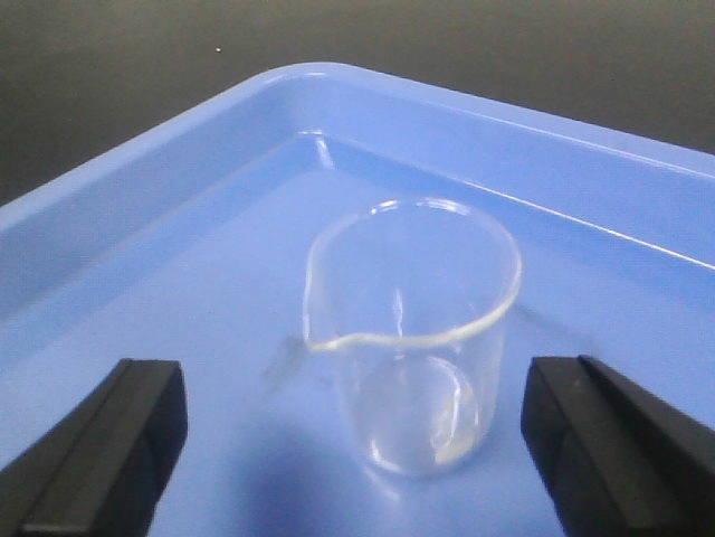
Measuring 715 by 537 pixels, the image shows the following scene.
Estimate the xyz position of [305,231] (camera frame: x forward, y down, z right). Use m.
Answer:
(0.251, -0.008, -0.024)

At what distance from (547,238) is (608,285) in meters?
0.029

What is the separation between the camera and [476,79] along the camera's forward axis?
0.359 metres

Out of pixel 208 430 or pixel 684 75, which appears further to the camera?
pixel 684 75

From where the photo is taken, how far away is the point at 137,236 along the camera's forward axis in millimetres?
235

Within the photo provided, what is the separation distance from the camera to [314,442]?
0.173 m

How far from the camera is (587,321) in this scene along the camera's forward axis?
0.651 ft

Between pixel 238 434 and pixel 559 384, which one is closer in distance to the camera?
pixel 559 384

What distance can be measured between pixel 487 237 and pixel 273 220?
0.428ft

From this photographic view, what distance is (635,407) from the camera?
0.276 ft

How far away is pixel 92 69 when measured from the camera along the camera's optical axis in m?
0.424

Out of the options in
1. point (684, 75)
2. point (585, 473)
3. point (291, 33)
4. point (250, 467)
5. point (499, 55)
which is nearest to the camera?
point (585, 473)

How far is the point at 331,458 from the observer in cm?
16.8

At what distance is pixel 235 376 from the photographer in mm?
193

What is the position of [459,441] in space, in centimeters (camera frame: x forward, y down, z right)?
(16.8, 5.8, 3.1)

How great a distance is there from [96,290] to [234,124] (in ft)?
0.317

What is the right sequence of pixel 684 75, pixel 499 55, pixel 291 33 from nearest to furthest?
pixel 684 75 < pixel 499 55 < pixel 291 33

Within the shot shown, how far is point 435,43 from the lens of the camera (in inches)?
16.16

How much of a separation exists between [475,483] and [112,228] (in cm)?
16.9

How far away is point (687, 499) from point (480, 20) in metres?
0.428

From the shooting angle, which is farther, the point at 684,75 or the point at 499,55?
the point at 499,55

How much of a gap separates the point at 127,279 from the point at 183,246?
0.091ft

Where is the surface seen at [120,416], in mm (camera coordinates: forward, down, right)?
(87, 26, -37)
